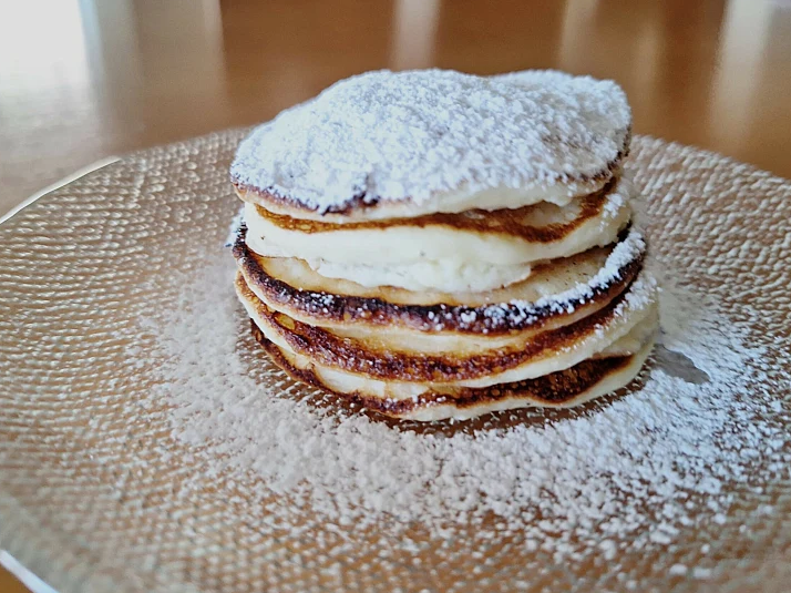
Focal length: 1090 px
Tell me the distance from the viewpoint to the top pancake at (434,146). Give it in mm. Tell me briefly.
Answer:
It's about 239 millimeters away.
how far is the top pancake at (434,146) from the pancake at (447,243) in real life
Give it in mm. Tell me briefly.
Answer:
About 22 millimeters apart.
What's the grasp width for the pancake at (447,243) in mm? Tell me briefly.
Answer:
About 93 millimeters, judging by the image.
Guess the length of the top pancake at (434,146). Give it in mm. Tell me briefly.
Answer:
About 90 millimeters, I think.
